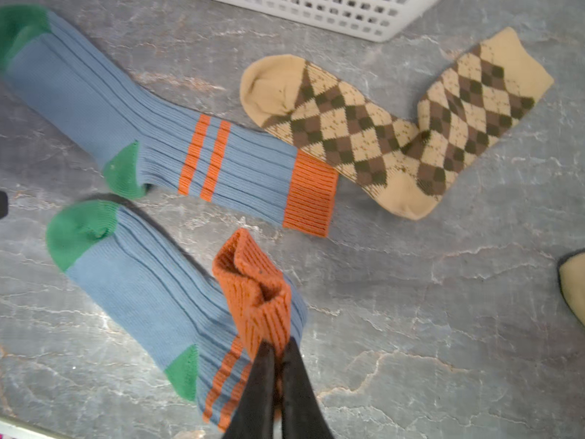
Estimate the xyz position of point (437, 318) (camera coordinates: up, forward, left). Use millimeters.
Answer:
(-80, 226, -125)

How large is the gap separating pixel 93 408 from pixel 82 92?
25.2 centimetres

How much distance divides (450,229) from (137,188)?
27.9cm

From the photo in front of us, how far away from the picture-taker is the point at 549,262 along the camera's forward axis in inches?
9.50

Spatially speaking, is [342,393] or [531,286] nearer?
[342,393]

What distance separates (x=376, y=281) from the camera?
0.731ft

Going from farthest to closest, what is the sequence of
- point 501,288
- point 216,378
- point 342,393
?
1. point 501,288
2. point 342,393
3. point 216,378

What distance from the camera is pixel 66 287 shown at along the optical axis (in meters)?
0.194

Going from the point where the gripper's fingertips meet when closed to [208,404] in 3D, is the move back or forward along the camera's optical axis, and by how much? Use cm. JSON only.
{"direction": "forward", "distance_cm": 8.6}

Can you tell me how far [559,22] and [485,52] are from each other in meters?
0.093

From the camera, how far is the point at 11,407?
0.185 metres

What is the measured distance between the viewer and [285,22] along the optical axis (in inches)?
9.13

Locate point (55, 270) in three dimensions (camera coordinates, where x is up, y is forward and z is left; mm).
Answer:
(-40, 194, 201)

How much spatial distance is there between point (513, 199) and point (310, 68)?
217 millimetres

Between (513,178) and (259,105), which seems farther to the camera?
(513,178)

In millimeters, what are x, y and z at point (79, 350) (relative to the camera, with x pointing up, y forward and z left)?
(-101, 193, 176)

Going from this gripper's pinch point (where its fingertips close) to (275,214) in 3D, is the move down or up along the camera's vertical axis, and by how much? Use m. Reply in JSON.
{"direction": "up", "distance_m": 0.053}

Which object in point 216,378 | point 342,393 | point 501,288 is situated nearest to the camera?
point 216,378

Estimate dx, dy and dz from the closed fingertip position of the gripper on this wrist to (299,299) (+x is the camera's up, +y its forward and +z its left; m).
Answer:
(-0.013, 0.109, -0.012)

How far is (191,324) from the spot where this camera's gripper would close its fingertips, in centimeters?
13.7

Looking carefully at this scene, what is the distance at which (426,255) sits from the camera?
0.229 meters

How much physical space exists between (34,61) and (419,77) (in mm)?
357

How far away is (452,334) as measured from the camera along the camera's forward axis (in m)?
0.227

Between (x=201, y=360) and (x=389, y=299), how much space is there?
16.6 cm

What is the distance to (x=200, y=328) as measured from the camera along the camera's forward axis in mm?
204

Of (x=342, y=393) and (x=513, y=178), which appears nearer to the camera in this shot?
(x=342, y=393)

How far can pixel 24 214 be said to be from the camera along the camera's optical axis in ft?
0.635
